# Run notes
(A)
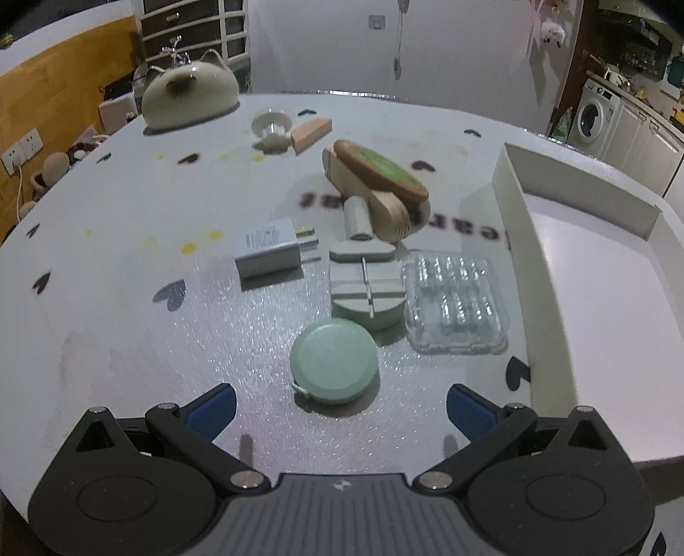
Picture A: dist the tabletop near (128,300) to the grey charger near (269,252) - 12.6 cm
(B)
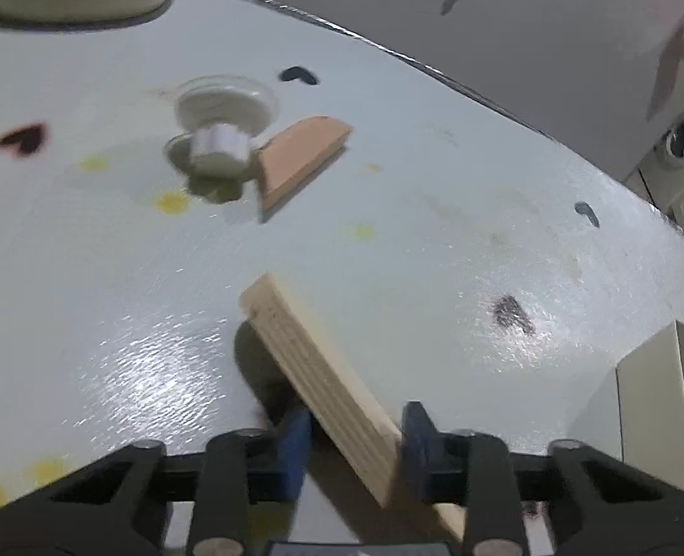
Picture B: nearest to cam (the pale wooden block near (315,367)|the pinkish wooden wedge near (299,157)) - The pale wooden block
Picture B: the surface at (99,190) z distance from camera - 21.0 cm
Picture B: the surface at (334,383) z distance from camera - 14.5 cm
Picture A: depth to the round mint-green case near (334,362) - 17.6 cm
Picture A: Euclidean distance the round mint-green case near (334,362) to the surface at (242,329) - 7.0 cm
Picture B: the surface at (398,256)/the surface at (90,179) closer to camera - The surface at (90,179)
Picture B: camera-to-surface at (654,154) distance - 249.0 cm
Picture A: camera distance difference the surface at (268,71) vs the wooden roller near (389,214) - 71.4 cm
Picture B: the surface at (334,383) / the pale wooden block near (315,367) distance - 0.9 cm
